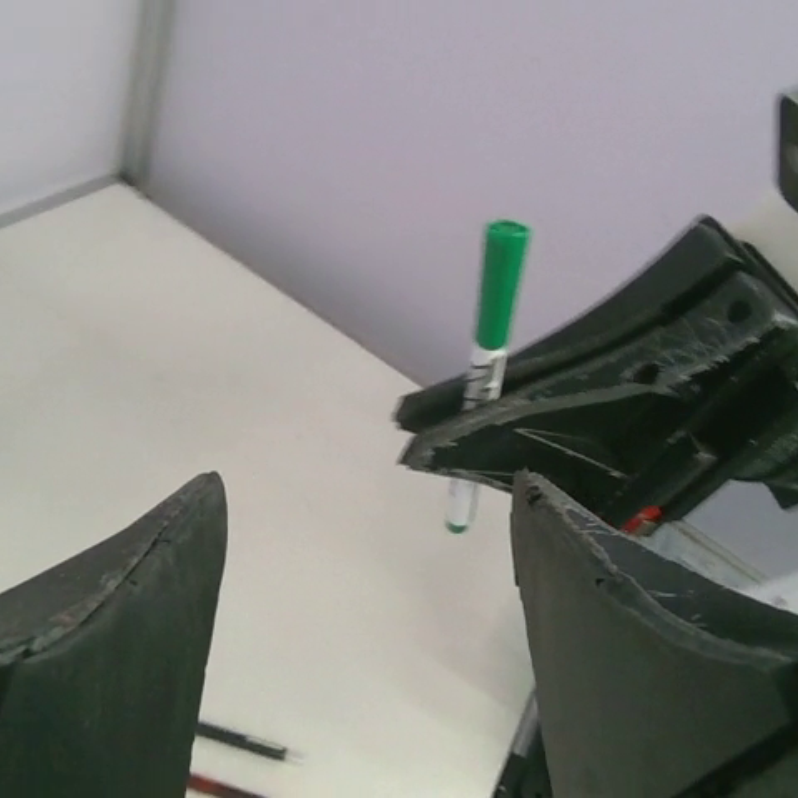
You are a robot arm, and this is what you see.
1. From the camera's view, to catch the black pen located at (240,742) before it topples sideways into the green cap located at (504,275), put the support on its left or right side?
Right
2. If the black pen located at (240,742) drifted to the right in the image, would it gain clearance from the green cap located at (504,275)?
No
3. Sweeping upward from the bottom border of the picture, would the black pen located at (240,742) be reached after the green cap located at (504,275)?
No
4. A curtain is lowered over the photo from its top edge. Which of the black pen located at (240,742) or the green cap located at (504,275) gets covered first?
The green cap
